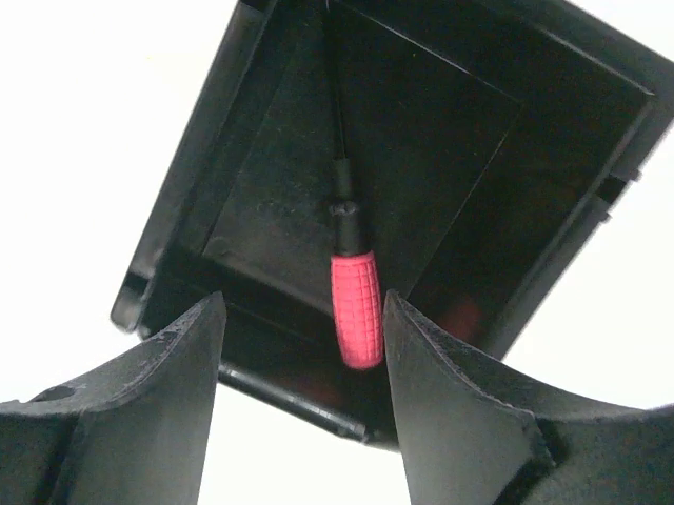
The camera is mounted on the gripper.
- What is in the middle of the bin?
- It is a screwdriver with a red and black handle.
- Depth estimate for the spot at pixel (x=110, y=426), please. Measure in inches. Answer in a sentence.
- The camera is 2.4 in from the spot at pixel (x=110, y=426).
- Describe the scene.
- A black bin sits on a bright white surface, seen from above. Inside it lies a thin tool with a red and black handle and a dark shaft. Two dark gripper fingers reach in from the bottom of the view.
- The spot at pixel (x=110, y=426) is how far from the screwdriver at (x=356, y=306), in inches? Tell me briefly.
- Around 5.7 in, point to point.
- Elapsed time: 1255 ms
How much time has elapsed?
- 1255 ms
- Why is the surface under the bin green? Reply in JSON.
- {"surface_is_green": false, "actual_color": "white"}
- Which of the spot at pixel (x=598, y=343) and the screwdriver at (x=356, y=306) is the camera farther from? Answer in a sentence.
- I'd go with the spot at pixel (x=598, y=343).
- Taking the spot at pixel (x=491, y=425) as the closer one, how much farther is the black bin at (x=258, y=137), in inches? Answer in a sentence.
- Depth difference is 5.2 in.
